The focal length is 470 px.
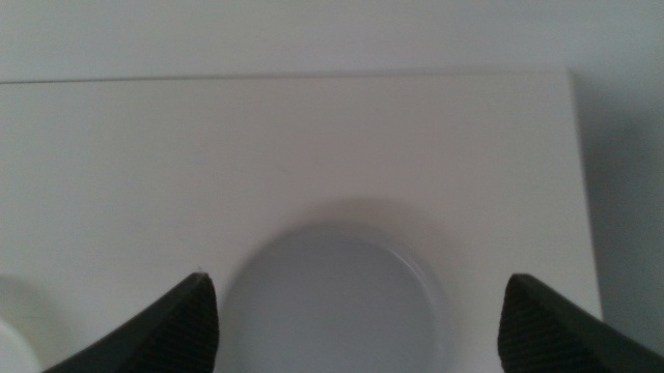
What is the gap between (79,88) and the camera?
439mm

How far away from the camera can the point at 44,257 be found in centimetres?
40.0

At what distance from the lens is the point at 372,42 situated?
15.12 inches

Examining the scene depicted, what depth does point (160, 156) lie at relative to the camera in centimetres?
42.0

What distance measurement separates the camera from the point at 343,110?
42.6 cm

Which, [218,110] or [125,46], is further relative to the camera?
[218,110]

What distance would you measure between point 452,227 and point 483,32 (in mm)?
159

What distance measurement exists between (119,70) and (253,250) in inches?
7.79

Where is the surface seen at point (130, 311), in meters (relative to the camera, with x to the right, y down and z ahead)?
(-0.160, 0.101, 0.386)

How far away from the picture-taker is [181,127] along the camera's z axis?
1.400 ft

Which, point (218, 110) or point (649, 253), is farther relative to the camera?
point (649, 253)

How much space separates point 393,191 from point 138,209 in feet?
0.73

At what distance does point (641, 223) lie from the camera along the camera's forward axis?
0.54 metres

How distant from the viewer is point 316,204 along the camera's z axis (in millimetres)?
403

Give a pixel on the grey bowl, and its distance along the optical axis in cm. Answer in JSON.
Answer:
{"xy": [332, 305], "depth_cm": 38.1}

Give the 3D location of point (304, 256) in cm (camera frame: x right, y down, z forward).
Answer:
(-1.7, 5.7, 39.1)

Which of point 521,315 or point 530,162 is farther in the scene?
point 530,162
